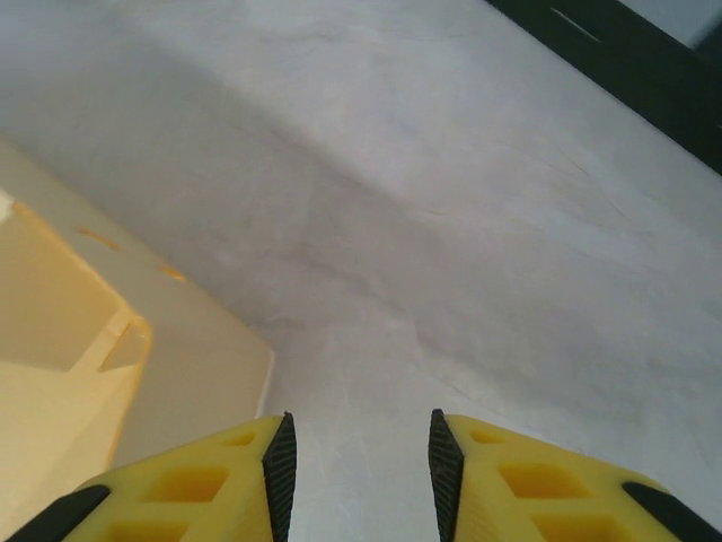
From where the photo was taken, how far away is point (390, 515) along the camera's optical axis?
0.174 meters

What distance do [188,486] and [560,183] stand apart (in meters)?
0.182

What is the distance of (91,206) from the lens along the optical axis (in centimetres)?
21.4

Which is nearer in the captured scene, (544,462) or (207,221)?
(544,462)

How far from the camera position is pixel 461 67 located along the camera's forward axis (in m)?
0.207

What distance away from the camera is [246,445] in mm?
76

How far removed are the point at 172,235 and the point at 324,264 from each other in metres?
0.074

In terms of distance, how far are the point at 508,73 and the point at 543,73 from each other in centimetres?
1.6

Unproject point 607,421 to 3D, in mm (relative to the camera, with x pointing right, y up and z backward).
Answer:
(98, -58, -171)

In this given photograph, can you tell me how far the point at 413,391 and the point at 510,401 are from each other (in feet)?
0.127

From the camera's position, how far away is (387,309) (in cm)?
18.9

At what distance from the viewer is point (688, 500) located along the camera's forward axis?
16.3 centimetres

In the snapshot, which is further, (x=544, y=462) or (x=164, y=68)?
(x=164, y=68)

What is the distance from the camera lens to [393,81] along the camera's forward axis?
20.9 cm

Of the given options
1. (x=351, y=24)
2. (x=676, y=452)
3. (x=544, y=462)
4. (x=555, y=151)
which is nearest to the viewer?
(x=544, y=462)

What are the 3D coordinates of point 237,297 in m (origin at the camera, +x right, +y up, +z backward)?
(-0.053, -0.011, -0.198)

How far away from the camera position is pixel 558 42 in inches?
7.64
